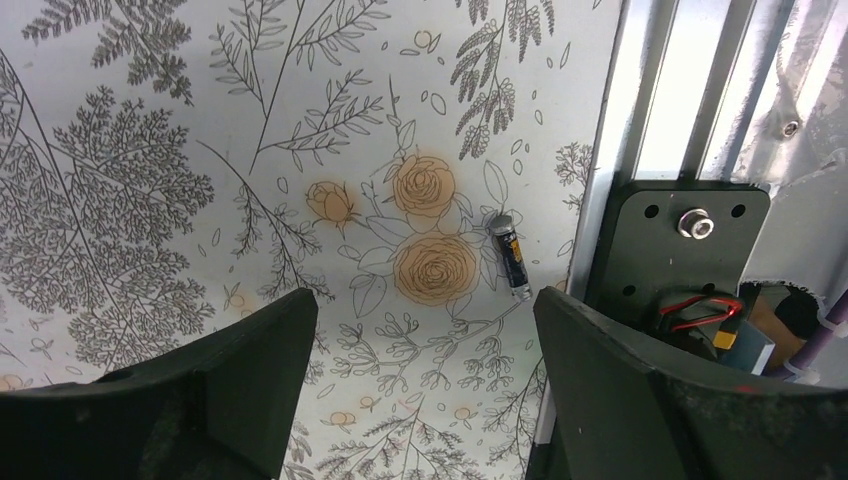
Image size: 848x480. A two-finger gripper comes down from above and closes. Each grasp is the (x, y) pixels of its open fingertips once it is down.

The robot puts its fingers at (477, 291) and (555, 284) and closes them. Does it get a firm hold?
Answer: Yes

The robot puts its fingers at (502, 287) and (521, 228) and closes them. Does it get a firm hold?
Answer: No

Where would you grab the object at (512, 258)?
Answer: [[479, 269], [543, 247]]

